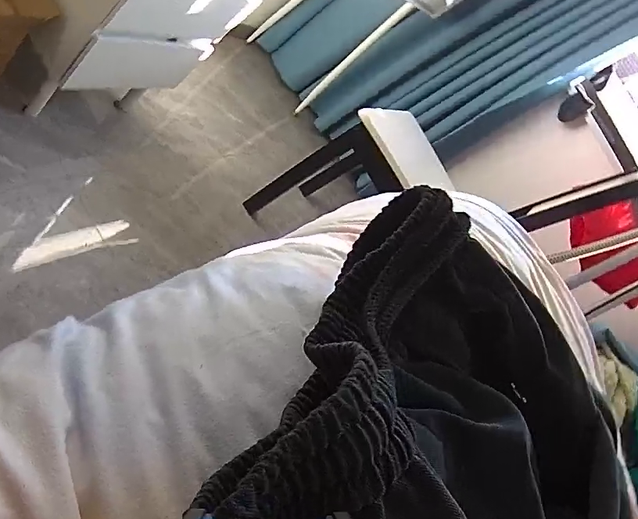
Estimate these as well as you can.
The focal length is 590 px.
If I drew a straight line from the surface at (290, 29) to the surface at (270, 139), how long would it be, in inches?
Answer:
About 23.7 inches.
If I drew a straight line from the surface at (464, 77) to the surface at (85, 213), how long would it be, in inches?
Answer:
About 55.3 inches.
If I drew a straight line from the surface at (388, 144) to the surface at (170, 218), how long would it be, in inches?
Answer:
About 22.2 inches.
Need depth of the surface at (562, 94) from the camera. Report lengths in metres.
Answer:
1.935 metres from the camera.
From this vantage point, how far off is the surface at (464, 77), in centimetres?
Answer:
Close to 199.2 centimetres.
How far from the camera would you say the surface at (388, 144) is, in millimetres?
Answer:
1444 millimetres or so.
